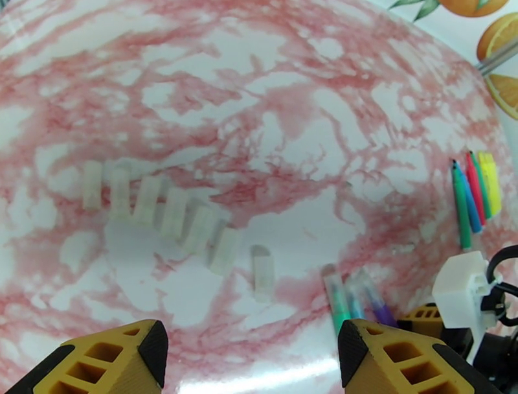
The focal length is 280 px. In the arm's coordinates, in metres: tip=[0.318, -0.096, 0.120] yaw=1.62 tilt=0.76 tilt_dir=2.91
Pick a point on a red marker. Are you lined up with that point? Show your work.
Red marker: at (472, 175)
Spot straight below the gripper: (217, 300)
Offset right in the image ~ 0.381 m
Offset up in the image ~ 0.140 m
Image right, in the arm's axes = (cos(yaw), sin(yaw)) = (cos(1.62), sin(1.62)) = (-0.049, 0.999)
Image up, in the arm's axes = (-sin(yaw), cos(yaw)) = (-0.999, -0.049)
Move = offset right * image right + offset up * image up = 0.381 * (-0.049, 0.999) + 0.140 * (-0.999, -0.049) = (-0.159, 0.374) m
Target = tip + move = (0.318, -0.096) + (-0.159, 0.374) = (0.159, 0.278) m
Length of the move = sqrt((-0.159)**2 + 0.374**2) = 0.406 m
Lined up (within 0.02 m)? 0.406 >= 0.02, so no
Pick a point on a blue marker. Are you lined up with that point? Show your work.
Blue marker: at (475, 223)
Spot straight below the gripper: (217, 300)
Offset right in the image ~ 0.369 m
Offset up in the image ~ 0.065 m
Image right, in the arm's axes = (cos(yaw), sin(yaw)) = (cos(1.62), sin(1.62)) = (-0.049, 0.999)
Image up, in the arm's axes = (-sin(yaw), cos(yaw)) = (-0.999, -0.049)
Move = offset right * image right + offset up * image up = 0.369 * (-0.049, 0.999) + 0.065 * (-0.999, -0.049) = (-0.083, 0.365) m
Target = tip + move = (0.318, -0.096) + (-0.083, 0.365) = (0.235, 0.269) m
Length of the move = sqrt((-0.083)**2 + 0.365**2) = 0.374 m
Lined up (within 0.02 m)? 0.374 >= 0.02, so no
